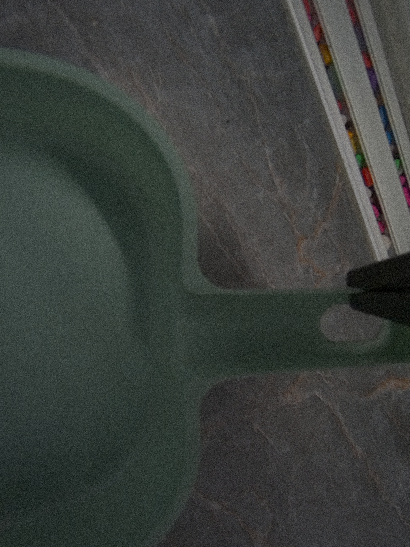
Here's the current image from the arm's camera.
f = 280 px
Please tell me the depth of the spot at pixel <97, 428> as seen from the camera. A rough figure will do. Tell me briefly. Depth: 0.10m.
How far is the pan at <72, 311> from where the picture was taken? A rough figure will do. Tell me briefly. Estimated at 0.10m.
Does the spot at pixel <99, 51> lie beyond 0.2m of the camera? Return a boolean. false
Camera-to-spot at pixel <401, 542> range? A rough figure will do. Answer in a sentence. It's about 0.17m away.
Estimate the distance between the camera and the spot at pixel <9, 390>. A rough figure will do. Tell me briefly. 0.09m from the camera.
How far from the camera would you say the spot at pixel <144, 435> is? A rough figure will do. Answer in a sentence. The depth is 0.10m.
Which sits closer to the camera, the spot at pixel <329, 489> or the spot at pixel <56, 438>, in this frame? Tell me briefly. The spot at pixel <56, 438>, it seems.
